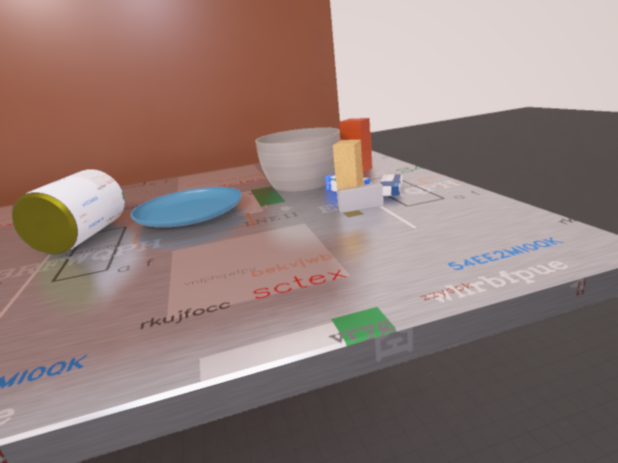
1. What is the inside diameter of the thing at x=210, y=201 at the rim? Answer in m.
0.140 m
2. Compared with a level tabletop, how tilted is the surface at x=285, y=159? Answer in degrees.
85 degrees
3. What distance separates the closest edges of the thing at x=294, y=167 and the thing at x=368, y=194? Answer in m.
0.098 m
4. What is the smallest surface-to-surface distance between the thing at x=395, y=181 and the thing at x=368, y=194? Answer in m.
0.031 m
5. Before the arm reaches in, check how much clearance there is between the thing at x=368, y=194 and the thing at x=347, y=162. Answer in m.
0.012 m
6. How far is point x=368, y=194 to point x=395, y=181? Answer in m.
0.075 m
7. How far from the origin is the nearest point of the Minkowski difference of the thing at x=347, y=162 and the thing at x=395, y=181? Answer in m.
0.019 m
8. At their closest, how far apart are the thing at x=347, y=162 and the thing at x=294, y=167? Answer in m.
0.051 m
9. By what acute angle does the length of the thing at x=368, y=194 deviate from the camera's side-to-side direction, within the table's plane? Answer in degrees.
10 degrees
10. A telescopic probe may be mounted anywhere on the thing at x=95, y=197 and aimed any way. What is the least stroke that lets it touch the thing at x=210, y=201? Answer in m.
0.014 m
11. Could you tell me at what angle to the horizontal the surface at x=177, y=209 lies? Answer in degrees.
0 degrees
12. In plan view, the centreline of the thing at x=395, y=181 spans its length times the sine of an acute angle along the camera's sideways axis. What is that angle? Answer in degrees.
18 degrees
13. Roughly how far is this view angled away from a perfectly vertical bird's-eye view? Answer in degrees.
68 degrees
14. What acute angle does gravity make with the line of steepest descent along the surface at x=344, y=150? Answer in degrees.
0 degrees
